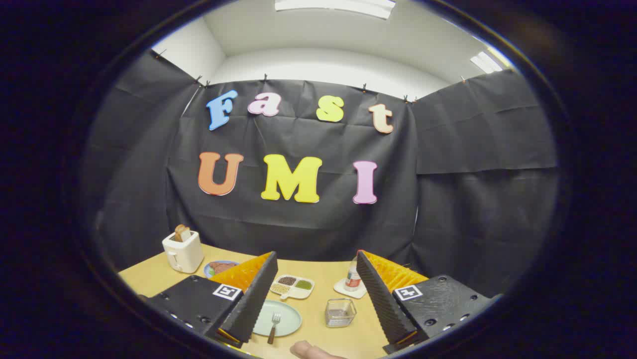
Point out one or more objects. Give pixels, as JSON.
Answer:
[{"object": "wooden table", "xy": [149, 276]}]

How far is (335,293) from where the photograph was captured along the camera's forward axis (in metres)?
0.487

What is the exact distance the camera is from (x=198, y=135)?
81.4 cm

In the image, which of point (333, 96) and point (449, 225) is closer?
point (449, 225)

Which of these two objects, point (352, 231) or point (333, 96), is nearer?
point (352, 231)

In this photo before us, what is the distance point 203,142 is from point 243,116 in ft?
1.112

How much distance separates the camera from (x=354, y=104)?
1.059 metres

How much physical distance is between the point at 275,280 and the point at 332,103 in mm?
1262

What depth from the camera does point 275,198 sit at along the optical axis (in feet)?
2.954

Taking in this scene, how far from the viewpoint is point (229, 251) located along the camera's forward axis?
28.14 inches

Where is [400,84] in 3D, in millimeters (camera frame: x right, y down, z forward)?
(741, -1077, 1101)

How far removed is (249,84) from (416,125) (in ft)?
4.497

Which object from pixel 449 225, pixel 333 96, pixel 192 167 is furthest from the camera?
pixel 333 96

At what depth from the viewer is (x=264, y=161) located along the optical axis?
35.86 inches

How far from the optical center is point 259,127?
91.7 centimetres

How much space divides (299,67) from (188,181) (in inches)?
52.71

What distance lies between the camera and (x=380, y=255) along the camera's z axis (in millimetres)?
922

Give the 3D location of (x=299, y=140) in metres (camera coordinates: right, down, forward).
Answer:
(-0.144, -0.302, 0.962)
